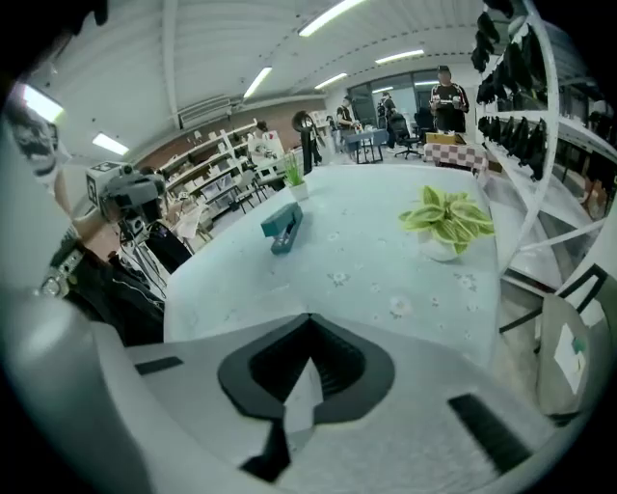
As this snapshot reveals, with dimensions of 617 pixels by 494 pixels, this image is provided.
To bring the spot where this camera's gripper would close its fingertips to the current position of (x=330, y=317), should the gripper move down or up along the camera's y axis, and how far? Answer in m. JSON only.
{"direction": "down", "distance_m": 0.033}

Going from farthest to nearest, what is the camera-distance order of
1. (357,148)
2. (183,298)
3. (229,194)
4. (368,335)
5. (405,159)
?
(229,194), (357,148), (405,159), (183,298), (368,335)

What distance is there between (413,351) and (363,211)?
247 mm

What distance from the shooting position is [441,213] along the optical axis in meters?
0.118

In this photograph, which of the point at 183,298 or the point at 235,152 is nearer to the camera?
the point at 183,298

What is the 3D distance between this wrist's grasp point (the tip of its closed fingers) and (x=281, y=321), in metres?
0.077

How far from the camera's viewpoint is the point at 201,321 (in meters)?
0.190

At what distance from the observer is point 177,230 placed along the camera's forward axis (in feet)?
3.953

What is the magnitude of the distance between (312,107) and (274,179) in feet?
15.876

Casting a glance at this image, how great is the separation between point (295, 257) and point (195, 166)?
4084 mm

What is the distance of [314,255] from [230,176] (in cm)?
405.7

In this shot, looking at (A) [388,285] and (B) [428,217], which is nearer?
(B) [428,217]

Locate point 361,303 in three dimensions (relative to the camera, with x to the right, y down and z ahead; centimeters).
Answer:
(5.7, 7.0, 15.1)

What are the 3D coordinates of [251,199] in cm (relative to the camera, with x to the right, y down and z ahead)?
(-155.3, -108.9, 355.9)

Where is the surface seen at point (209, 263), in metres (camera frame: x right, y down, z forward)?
(-0.255, 0.058, 0.322)

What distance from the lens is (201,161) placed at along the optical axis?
284.1cm

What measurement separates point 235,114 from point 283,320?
496.9 centimetres

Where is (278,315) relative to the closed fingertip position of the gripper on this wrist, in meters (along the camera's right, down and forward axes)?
(-0.034, 0.041, 0.064)

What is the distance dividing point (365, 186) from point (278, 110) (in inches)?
197.87

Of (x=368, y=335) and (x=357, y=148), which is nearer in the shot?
(x=368, y=335)

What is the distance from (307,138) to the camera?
0.980 metres

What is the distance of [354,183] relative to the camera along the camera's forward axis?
16.07 inches

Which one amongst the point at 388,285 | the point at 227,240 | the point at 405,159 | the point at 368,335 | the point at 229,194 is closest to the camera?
the point at 368,335

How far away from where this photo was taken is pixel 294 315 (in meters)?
0.163

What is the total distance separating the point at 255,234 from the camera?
353mm

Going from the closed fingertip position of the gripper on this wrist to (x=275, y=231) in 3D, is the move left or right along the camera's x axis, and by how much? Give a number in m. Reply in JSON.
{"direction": "left", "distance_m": 0.051}

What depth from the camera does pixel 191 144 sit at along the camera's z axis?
8.505ft
